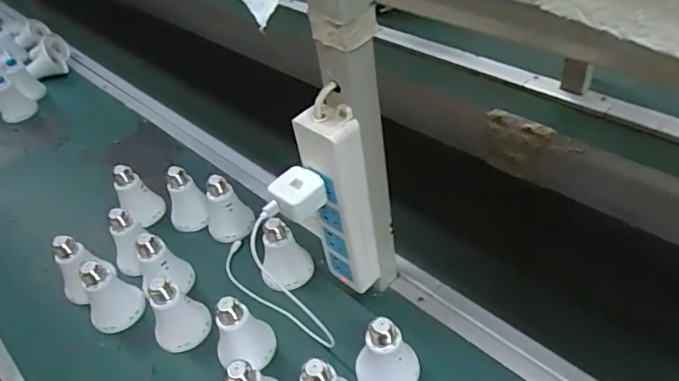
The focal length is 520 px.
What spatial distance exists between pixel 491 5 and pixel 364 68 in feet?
0.400

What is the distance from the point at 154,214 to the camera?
775 millimetres

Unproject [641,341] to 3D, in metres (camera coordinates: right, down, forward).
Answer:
(0.342, 0.171, 0.590)

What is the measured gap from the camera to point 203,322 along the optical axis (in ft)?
1.999

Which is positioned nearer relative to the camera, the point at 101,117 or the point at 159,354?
the point at 159,354

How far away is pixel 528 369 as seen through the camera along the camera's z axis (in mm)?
528

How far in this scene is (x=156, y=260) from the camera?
0.638 metres

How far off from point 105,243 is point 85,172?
179 mm

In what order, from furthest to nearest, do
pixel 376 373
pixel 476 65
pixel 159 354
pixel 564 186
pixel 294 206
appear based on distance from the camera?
pixel 476 65
pixel 564 186
pixel 159 354
pixel 376 373
pixel 294 206

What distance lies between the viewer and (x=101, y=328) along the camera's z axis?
64.0cm

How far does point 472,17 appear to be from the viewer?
1.156 feet

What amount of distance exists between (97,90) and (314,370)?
0.923m

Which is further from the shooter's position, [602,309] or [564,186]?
[564,186]

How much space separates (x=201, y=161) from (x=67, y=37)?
778 mm

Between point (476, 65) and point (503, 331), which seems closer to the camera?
point (503, 331)

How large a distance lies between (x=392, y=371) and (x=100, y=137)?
745 mm

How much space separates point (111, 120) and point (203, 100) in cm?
19.4

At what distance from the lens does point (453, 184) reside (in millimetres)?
739

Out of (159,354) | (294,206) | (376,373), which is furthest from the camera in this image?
(159,354)

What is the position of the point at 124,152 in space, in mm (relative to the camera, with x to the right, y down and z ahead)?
(-397, -71, 964)

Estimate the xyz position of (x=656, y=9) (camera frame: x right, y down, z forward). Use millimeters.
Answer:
(128, -73, 211)

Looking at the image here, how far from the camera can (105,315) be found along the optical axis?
2.110ft

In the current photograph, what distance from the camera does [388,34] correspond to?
1.052 meters
